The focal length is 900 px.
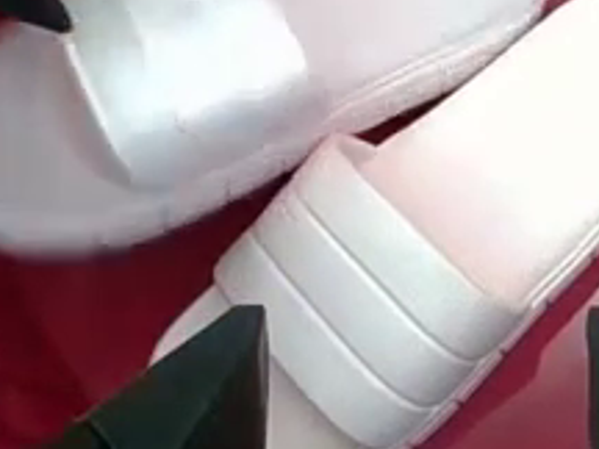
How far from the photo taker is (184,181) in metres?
0.349

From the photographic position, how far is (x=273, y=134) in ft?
1.139

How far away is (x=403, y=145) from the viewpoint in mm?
347

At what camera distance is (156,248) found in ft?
1.323

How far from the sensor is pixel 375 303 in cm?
30.6

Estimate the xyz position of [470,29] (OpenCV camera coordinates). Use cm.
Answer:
(6.9, -7.9, 35.6)

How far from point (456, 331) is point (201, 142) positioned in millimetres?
118

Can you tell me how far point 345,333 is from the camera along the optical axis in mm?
310

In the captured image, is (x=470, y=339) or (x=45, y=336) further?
(x=45, y=336)

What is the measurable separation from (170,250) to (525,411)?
6.57 inches

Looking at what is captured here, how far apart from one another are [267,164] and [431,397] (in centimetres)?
11.1

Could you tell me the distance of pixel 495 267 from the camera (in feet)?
1.053

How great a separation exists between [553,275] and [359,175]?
79 millimetres

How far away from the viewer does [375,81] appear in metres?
0.354

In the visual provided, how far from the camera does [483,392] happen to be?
0.339m

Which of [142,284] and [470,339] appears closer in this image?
[470,339]

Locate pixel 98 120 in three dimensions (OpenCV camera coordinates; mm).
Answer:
(-74, -39, 340)

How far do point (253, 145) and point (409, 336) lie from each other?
9.9cm

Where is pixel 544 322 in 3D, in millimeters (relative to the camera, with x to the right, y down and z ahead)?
(94, 37, 339)

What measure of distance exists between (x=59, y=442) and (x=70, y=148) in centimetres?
29.0
